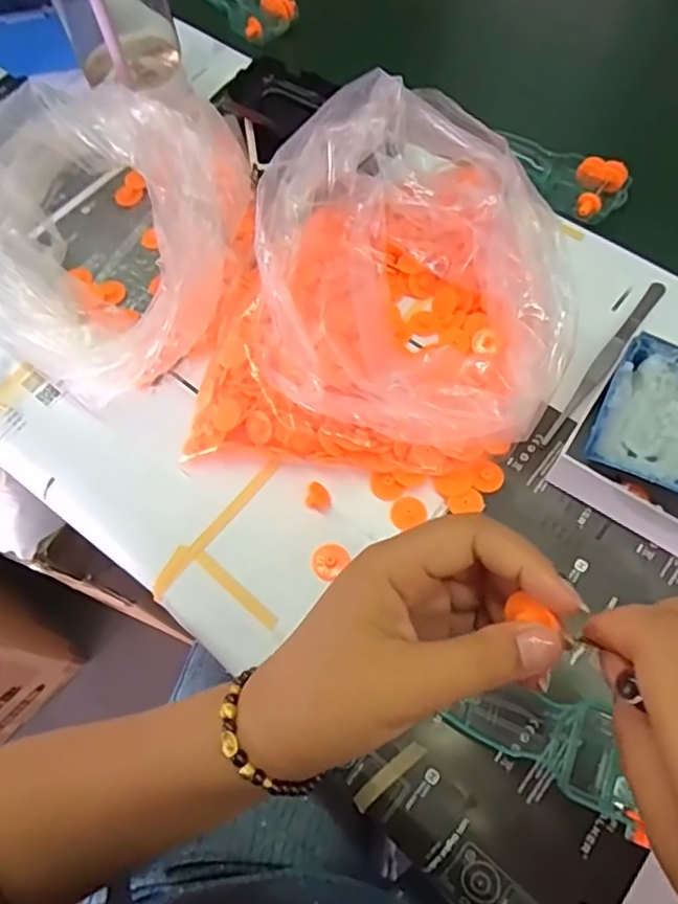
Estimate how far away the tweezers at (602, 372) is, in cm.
41.4
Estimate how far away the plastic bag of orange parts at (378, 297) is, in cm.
39.7
